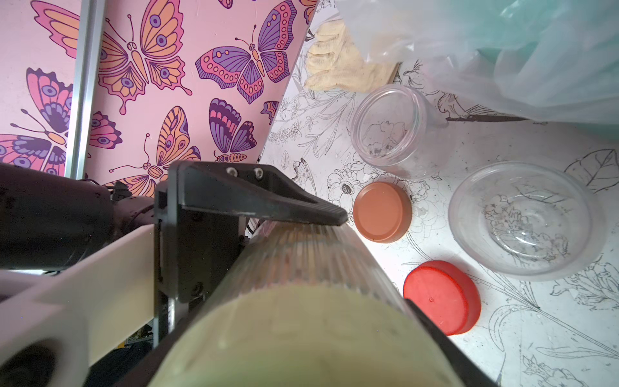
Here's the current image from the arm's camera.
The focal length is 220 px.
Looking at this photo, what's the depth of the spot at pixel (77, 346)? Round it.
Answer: Maybe 7 cm.
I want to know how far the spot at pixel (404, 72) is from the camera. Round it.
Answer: That's 33 cm.
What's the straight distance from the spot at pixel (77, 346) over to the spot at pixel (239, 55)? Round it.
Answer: I get 62 cm.
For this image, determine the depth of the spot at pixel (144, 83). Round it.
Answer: About 49 cm from the camera.
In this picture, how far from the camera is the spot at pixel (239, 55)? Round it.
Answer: The camera is 56 cm from the spot at pixel (239, 55).
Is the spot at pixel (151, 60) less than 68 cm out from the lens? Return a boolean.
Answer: True
